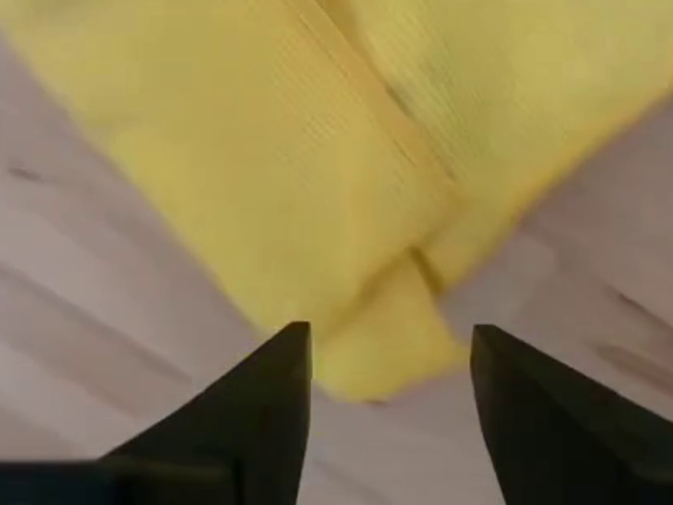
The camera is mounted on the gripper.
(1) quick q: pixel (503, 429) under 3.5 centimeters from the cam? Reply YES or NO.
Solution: NO.
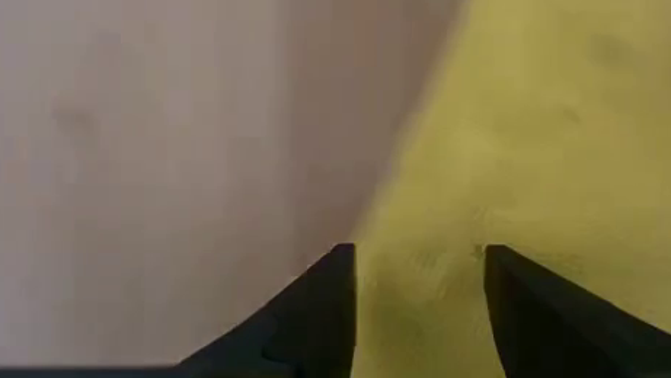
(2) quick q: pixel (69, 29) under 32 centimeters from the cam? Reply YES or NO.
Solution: YES.
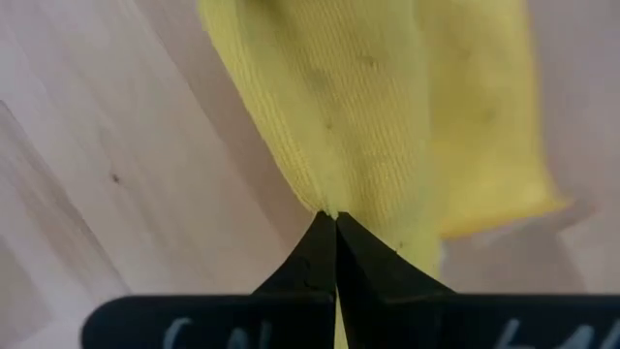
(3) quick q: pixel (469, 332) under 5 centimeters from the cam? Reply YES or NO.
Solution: YES.
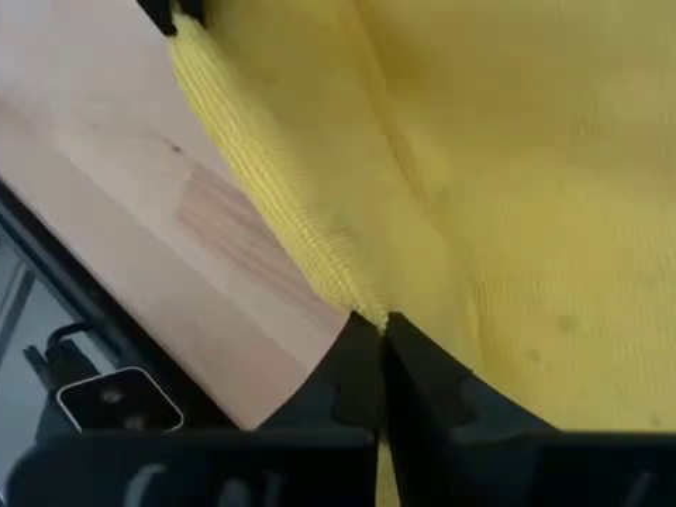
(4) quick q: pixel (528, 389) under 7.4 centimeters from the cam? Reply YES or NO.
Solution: NO.
